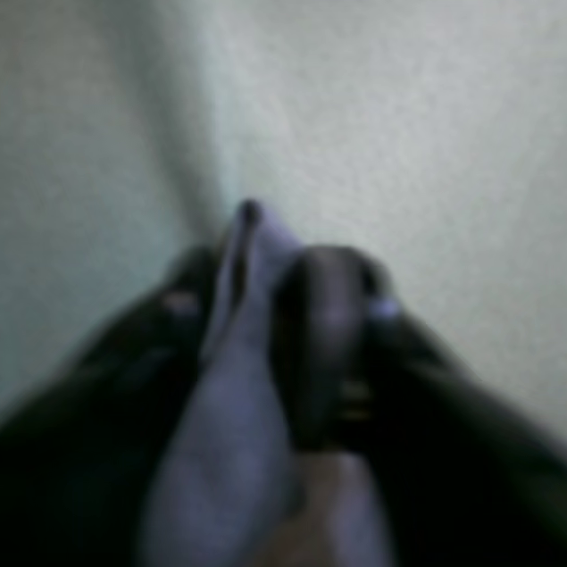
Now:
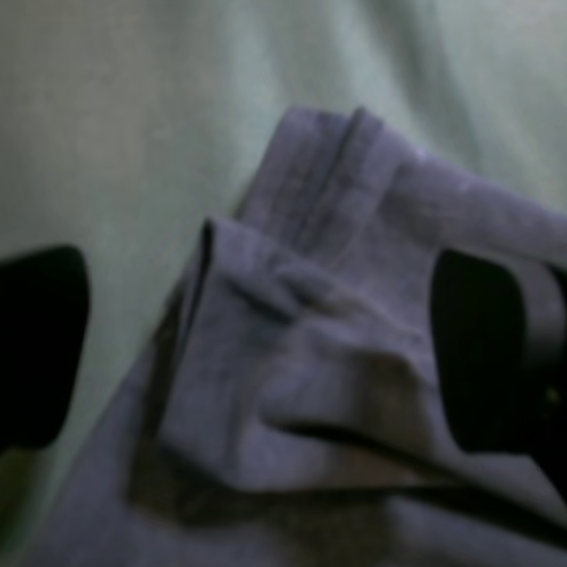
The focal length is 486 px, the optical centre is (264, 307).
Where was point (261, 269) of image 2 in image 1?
moved
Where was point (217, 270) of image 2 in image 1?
moved
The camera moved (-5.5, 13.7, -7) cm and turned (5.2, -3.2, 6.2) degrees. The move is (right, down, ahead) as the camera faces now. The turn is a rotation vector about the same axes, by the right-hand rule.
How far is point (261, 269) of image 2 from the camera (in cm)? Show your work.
Match in image 1: it moved, so can't triangulate
Depth by eye: about 13.1 cm
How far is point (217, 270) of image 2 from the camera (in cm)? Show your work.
Match in image 1: it moved, so can't triangulate
Depth by eye: about 13.5 cm
